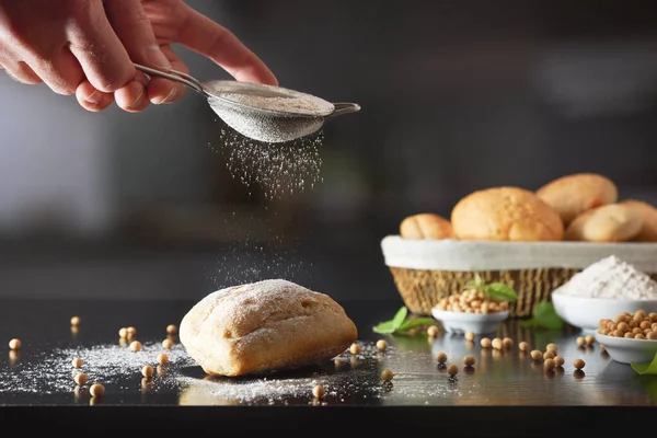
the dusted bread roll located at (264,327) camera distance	78.8 cm
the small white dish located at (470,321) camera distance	95.0 cm
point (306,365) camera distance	81.4 cm
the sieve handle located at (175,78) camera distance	80.7 cm
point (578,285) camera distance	97.2 cm
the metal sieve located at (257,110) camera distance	83.1 cm
